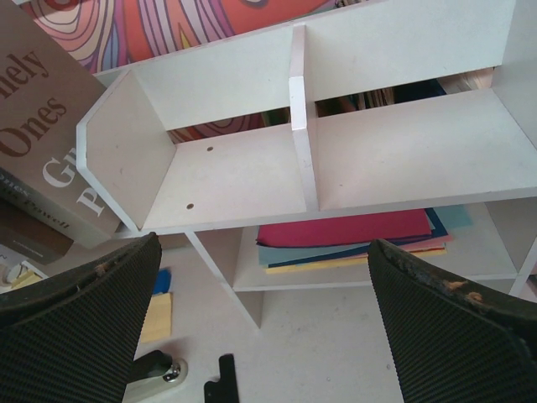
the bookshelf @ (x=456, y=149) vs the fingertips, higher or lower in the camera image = higher
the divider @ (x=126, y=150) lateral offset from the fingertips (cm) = left: 14
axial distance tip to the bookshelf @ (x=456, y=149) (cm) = 15
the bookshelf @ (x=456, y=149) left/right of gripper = right
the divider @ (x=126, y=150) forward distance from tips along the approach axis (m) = 0.17
